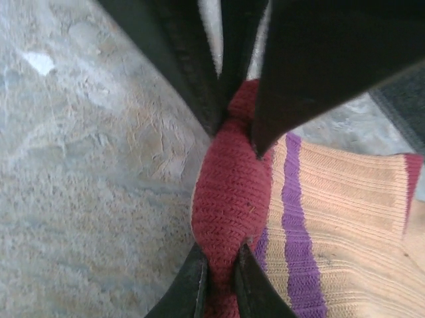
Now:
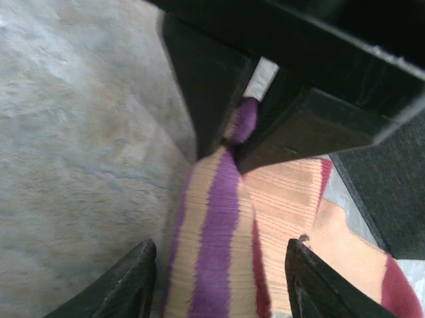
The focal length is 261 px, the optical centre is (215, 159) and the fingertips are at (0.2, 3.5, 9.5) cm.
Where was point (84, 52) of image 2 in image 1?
[122, 78]
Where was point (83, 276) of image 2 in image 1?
[124, 290]
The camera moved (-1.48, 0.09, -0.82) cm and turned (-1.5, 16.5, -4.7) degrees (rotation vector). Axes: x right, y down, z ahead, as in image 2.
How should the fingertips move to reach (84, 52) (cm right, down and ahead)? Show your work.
Same point in image 1: (122, 78)
Lens distortion: small
Corrected for the turn = (122, 78) rotated by (1.5, -16.5, 4.7) degrees = (32, 44)
Disparity in x = 32 − 84 = -52 px
Pixels from centre = 32 − 215 = -183 px
Depth = (focal length × move right − pixels from centre × move ahead) / disparity = (261 × (-1.48) − (-183) × (-0.82)) / (-52) = (-386.28 − 150.06) / (-52) = -536.34 / (-52) = 10.3 cm
Right of the camera = (x − centre x) × depth / focal length = (84 − 215) × 10.3 / 261 = -5.2 cm
Down from the camera = (y − centre y) × depth / focal length = (52 − 159) × 10.3 / 261 = -4.2 cm
From the fingertips = (right, down, depth) − fingertips = (-5.2, -4.2, 10.3) − (0.2, 3.5, 9.5) = (-5.4, -7.7, 0.8) cm
Between the fingers? no
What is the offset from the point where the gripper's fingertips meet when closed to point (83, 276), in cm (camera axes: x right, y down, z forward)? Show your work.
Same point in image 1: (124, 290)
Lens distortion: small
Corrected for the turn = (124, 290) rotated by (1.5, -16.5, 4.7) degrees = (17, 290)
Disparity in x = 17 − 83 = -66 px
Pixels from centre = 17 − 215 = -198 px
Depth = (focal length × move right − pixels from centre × move ahead) / disparity = (261 × (-1.48) − (-198) × (-0.82)) / (-66) = (-386.28 − 162.36) / (-66) = -548.64 / (-66) = 8.3 cm
Right of the camera = (x − centre x) × depth / focal length = (83 − 215) × 8.3 / 261 = -4.2 cm
Down from the camera = (y − centre y) × depth / focal length = (276 − 159) × 8.3 / 261 = 3.7 cm
From the fingertips = (right, down, depth) − fingertips = (-4.2, 3.7, 8.3) − (0.2, 3.5, 9.5) = (-4.4, 0.2, -1.2) cm
Between the fingers? maybe
